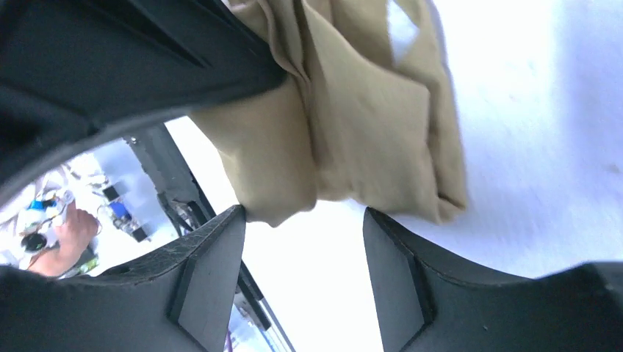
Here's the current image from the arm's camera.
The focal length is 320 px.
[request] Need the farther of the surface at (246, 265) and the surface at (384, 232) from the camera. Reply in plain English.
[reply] Between the surface at (246, 265) and the surface at (384, 232), the greater distance from the camera belongs to the surface at (246, 265).
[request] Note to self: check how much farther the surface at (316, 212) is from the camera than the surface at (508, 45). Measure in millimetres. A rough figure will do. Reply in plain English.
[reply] Taking the surface at (508, 45) as the reference, the surface at (316, 212) is farther away by 107 mm.
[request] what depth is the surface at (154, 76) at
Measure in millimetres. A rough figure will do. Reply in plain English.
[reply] The surface at (154, 76) lies at roughly 93 mm from the camera.
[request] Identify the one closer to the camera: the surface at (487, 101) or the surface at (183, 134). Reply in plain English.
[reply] From the camera's viewpoint, the closer of the surface at (487, 101) and the surface at (183, 134) is the surface at (487, 101).
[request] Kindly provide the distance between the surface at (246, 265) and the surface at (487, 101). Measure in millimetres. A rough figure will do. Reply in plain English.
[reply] The actual distance between the surface at (246, 265) and the surface at (487, 101) is close to 296 mm.
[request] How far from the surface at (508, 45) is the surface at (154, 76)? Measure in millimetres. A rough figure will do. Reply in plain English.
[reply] From the surface at (154, 76) to the surface at (508, 45) it is 97 mm.
